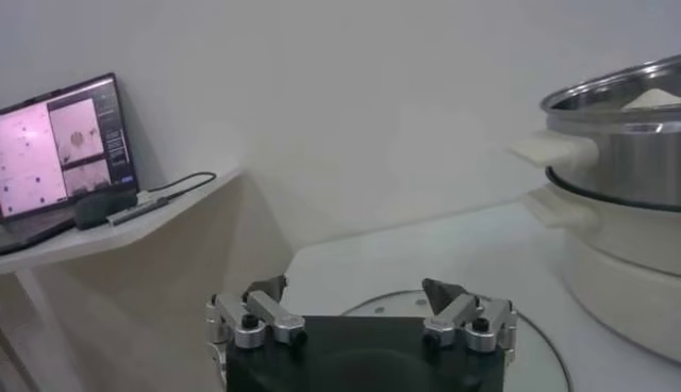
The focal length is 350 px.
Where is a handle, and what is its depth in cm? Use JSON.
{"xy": [551, 148], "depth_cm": 30.5}
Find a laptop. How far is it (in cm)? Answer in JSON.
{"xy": [65, 146], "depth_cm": 76.3}
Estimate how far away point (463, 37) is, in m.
0.612
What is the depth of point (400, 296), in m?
0.492
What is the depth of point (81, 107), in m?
0.755
